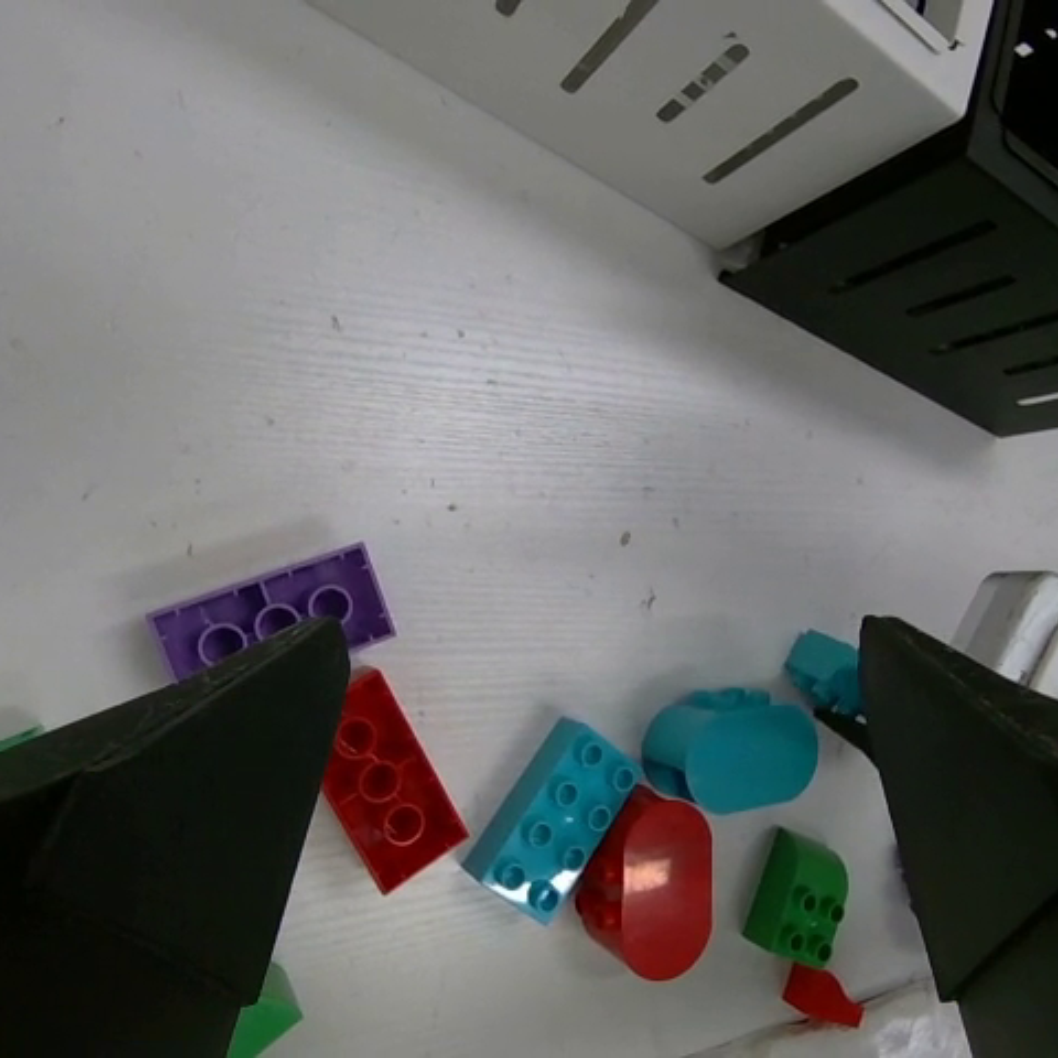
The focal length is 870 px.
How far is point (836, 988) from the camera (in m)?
0.364
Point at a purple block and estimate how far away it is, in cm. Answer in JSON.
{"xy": [206, 629], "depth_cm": 24.7}
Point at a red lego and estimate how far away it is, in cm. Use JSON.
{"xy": [386, 794], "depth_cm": 26.8}
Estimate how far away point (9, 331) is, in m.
0.243
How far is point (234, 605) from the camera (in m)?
0.253
